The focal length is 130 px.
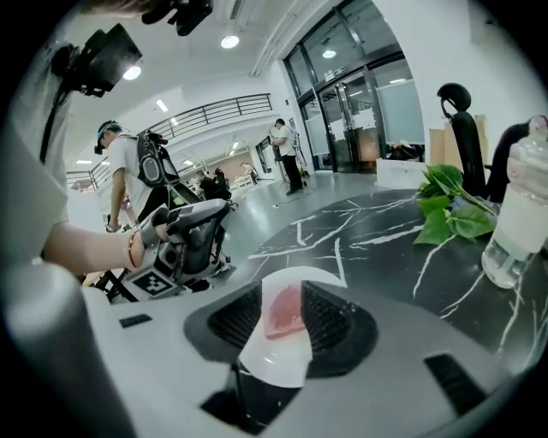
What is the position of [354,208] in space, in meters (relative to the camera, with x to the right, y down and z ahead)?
(0.213, -0.028, 0.326)

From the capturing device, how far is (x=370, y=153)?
2569mm

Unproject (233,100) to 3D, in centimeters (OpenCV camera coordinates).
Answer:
(-161.4, -432.4, 362.9)

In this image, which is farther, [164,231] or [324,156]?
[324,156]

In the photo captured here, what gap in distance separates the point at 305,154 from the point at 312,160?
1.358 feet

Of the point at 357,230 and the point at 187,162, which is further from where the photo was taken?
the point at 187,162

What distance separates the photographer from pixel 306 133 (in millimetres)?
4082

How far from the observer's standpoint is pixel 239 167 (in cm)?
496.6

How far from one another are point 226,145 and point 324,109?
3804 mm

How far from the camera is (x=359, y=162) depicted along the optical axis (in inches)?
117.63

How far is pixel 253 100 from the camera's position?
3.847m

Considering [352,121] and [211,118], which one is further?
[211,118]

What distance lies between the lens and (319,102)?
290.3 cm

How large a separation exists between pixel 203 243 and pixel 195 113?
560.1 centimetres

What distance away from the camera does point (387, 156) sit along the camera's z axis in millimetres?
1898

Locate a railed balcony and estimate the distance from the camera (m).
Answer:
(205,112), 3.465 m

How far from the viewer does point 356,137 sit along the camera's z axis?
265.9 centimetres

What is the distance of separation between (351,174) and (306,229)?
12.279 ft
